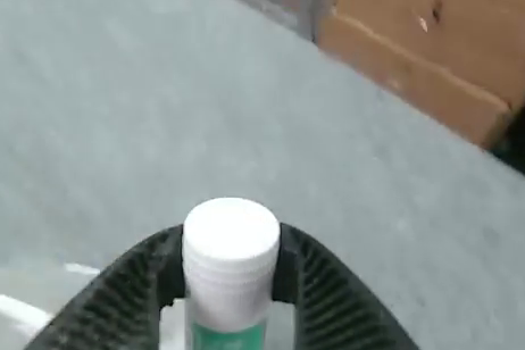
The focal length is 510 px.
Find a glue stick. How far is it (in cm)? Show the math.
Pixel: (230, 232)
Opposite edges: (189, 315), (266, 315)
Size in the image = 266 − 189 = 77 px
Real size ≈ 1.9 cm
Distance from the camera = focal length × real size ÷ size in the image = 510 × 1.9 ÷ 77 = 12.6 cm
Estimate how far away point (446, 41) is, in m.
1.08
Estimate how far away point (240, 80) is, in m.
0.48
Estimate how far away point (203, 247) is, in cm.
11.5
